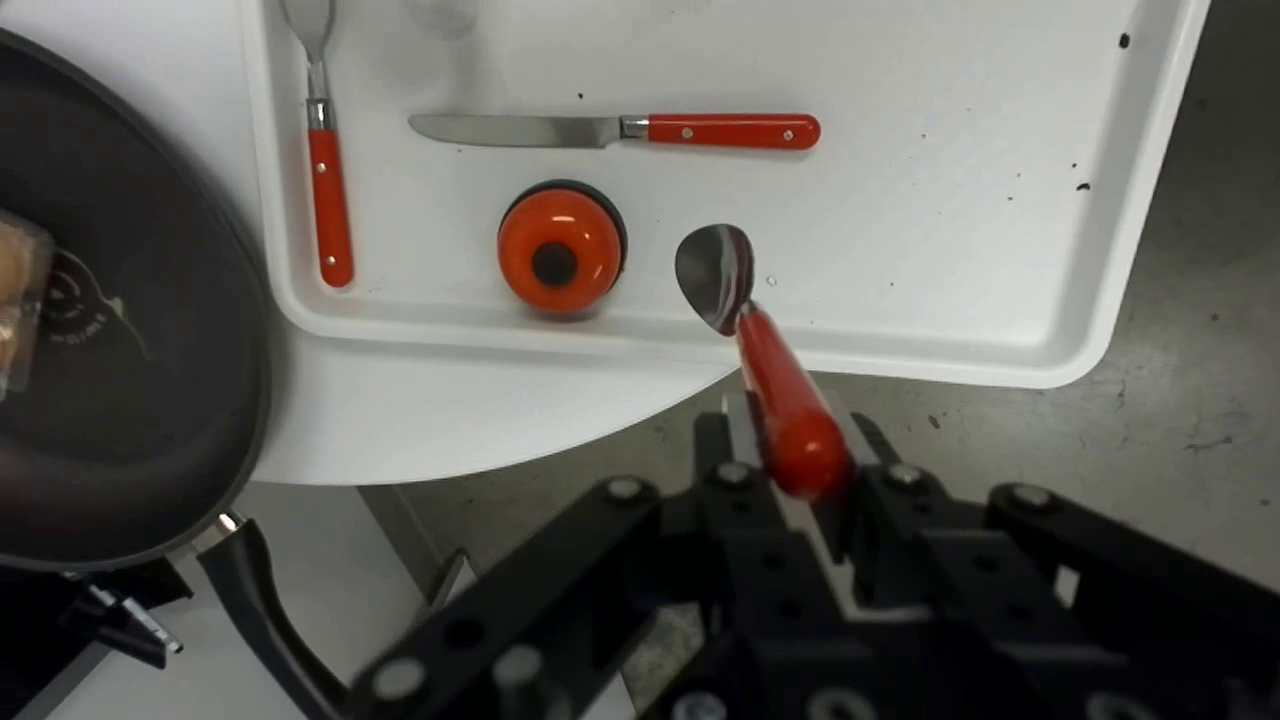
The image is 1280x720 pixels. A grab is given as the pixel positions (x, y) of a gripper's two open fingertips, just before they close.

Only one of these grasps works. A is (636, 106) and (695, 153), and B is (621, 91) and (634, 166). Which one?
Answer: B

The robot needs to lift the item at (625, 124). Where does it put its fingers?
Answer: [[641, 171], [657, 84]]

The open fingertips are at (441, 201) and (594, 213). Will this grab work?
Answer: No

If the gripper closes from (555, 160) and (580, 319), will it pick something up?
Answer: Yes

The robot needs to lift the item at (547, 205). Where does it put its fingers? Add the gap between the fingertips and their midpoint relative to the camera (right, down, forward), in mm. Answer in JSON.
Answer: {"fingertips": [[503, 182], [625, 293]], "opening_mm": 88, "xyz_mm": [-39, -66, 398]}

